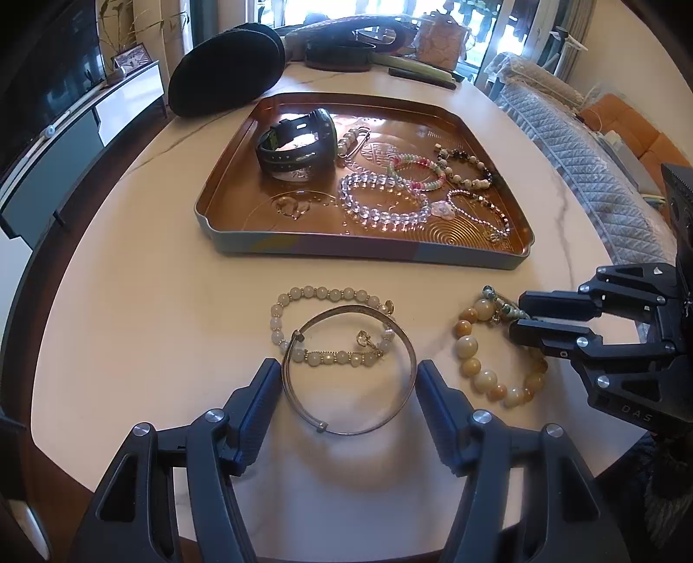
What distance separates the surface at (557,412) from the camera? (Unit: inches) Digits only. -> 4.9
please estimate depth for the surface at (426,247)
(Unit: inches) Digits only. -> 6.1
What is the depth value of the surface at (493,323)? (Unit: inches) Digits only. -> 5.9
Estimate the true distance between the surface at (557,412) and the surface at (438,238). (Unit: inches) Digits only. -> 6.0
